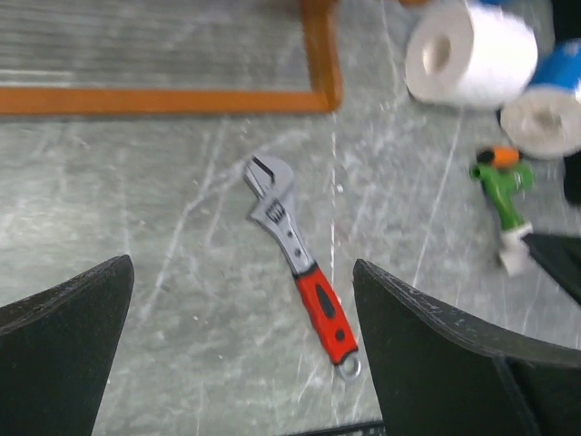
Q1. Judging from the image, how far is the surface at (201, 397) from the wrench located at (300, 250) in cm? Reply in plain English.
A1. They're about 17 cm apart.

Q2. Depth estimate for the wrench located at (300, 250), please. [cm] Reply in plain English.
A2. The camera is 40 cm from the wrench located at (300, 250).

Q3. Which is further into the scene, the surface at (144, 203) or the surface at (553, 55)? Reply in plain English.
A3. The surface at (553, 55) lies farther out.

Q4. Tell me the distance from the camera to the surface at (309, 151). [cm] Reply in plain English.
A4. Its depth is about 43 cm.

Q5. Tell me how far into the scene the surface at (182, 388) sits, measured from the camera. [cm] Reply in plain English.
A5. Approximately 34 cm.

Q6. distance camera the surface at (125, 89)
[cm] Reply in plain English.
A6. It's roughly 32 cm from the lens.

Q7. What's the camera depth reading for the surface at (201, 397) in cm? Reply in plain English.
A7. Its depth is about 35 cm.

Q8. How far is the surface at (144, 203) located from the surface at (89, 308) in cm? Reply in plain English.
A8. That's roughly 25 cm.

